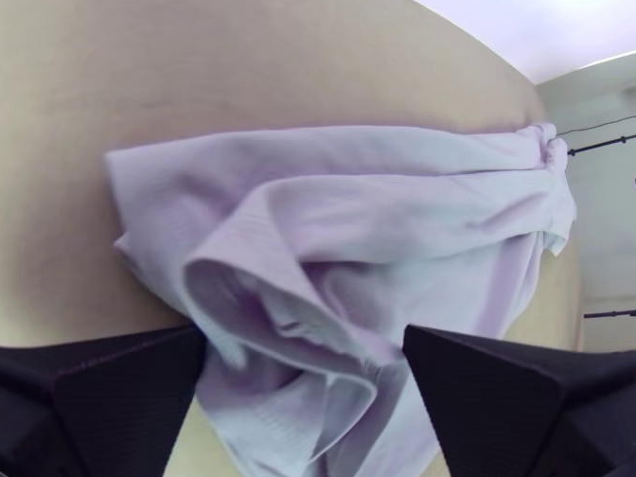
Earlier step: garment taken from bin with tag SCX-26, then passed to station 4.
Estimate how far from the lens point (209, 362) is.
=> Roughly 9.6 cm.
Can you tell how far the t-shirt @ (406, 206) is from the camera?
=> Roughly 15.0 cm.
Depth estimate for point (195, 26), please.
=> Roughly 12.1 cm.
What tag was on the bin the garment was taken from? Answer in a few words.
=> Tag SCX-26
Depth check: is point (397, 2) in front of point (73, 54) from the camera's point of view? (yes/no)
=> No.
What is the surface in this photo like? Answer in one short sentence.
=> It is a plain beige surface that looks like a tabletop.
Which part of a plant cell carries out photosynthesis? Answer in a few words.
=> The chloroplast
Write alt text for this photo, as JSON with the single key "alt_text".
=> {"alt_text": "A crumpled pale lavender garment on a beige surface, with two dark gripper fingers in the foreground"}
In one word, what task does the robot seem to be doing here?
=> Folding
